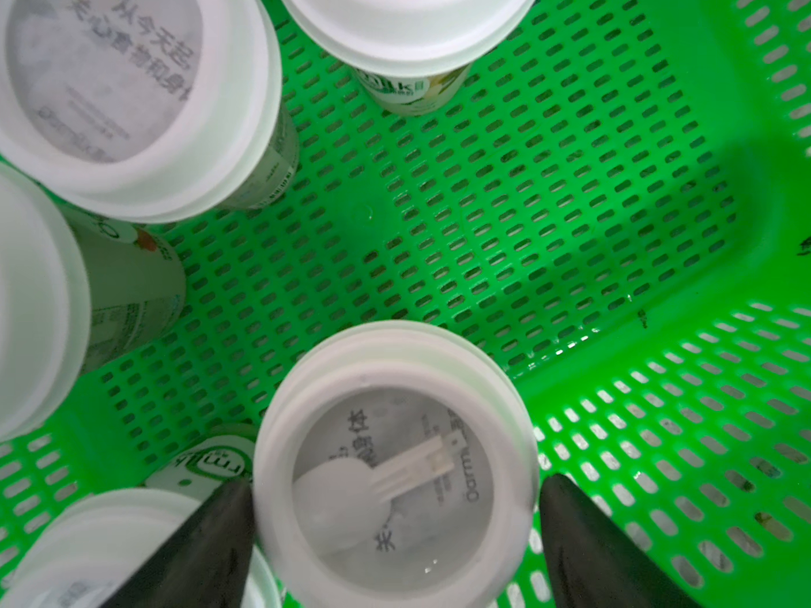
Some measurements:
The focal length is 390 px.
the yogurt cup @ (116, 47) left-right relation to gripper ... left
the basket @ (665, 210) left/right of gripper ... right
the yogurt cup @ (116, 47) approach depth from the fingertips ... 3.5 centimeters
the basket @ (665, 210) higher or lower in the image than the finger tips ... higher
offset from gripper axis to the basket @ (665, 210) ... right: 10.9 centimeters and up: 3.8 centimeters
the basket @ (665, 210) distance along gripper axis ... 8.9 centimeters
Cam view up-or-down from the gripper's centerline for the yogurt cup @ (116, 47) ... up
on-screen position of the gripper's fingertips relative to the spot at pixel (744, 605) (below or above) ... above
